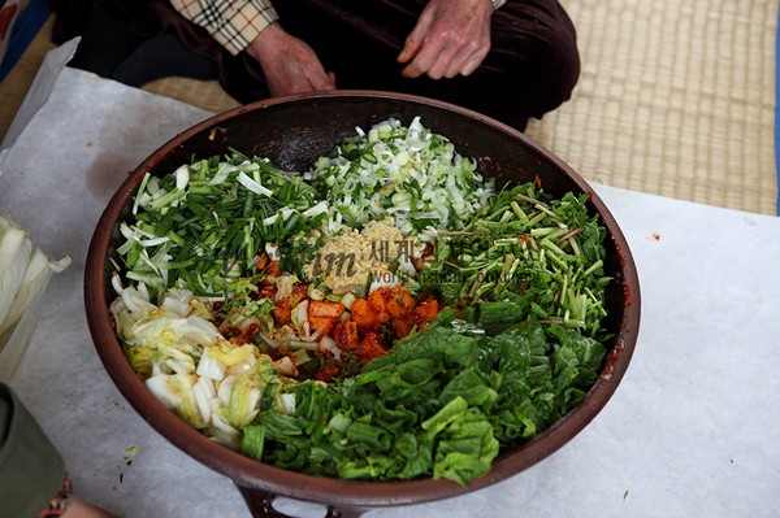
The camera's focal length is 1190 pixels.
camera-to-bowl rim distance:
1.18 metres
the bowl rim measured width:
0.54 metres
